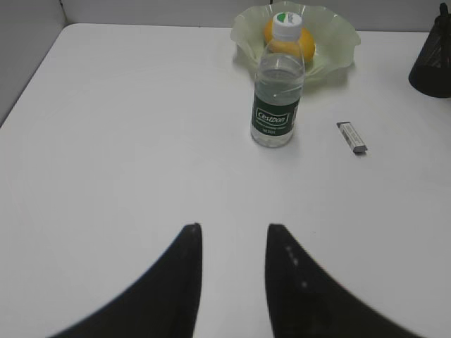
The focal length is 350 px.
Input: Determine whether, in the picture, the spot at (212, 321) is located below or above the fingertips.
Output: below
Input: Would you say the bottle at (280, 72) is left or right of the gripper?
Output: right
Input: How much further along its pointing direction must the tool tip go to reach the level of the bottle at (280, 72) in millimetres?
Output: 302
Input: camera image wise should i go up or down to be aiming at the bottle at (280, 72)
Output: up
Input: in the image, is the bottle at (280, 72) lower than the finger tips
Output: no
